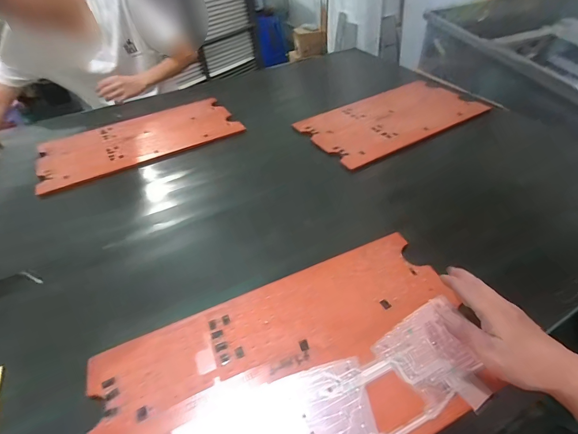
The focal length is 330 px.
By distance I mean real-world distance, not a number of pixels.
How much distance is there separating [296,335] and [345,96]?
91.46 inches

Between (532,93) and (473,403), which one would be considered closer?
(473,403)

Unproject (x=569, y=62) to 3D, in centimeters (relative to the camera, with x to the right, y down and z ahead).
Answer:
(99.8, -54.9, 106.1)

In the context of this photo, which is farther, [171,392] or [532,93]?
[532,93]

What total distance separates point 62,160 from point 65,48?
1.543 feet

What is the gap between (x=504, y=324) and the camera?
0.31 metres

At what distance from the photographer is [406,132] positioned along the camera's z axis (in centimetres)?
75.9

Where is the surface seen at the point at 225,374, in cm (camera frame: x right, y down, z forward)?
(-7.4, 19.2, 41.0)

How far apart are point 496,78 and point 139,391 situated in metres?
1.16

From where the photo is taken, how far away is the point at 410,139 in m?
0.73

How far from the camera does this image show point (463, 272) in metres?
0.39

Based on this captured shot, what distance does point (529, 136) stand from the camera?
650 mm

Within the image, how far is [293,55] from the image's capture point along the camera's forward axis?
2.60 metres

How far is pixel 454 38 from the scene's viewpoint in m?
1.02

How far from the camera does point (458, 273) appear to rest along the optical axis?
39.3 cm

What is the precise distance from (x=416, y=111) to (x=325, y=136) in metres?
0.26

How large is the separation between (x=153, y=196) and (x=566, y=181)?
2.929 feet

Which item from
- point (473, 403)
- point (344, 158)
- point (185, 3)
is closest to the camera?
point (473, 403)

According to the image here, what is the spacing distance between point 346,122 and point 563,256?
1.972 feet

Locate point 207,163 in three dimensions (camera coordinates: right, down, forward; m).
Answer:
(-0.194, -0.130, 0.827)

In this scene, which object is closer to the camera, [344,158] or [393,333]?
[393,333]

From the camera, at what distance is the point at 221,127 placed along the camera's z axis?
2.906ft

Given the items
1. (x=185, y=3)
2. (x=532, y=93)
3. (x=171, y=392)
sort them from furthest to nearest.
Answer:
1. (x=185, y=3)
2. (x=532, y=93)
3. (x=171, y=392)
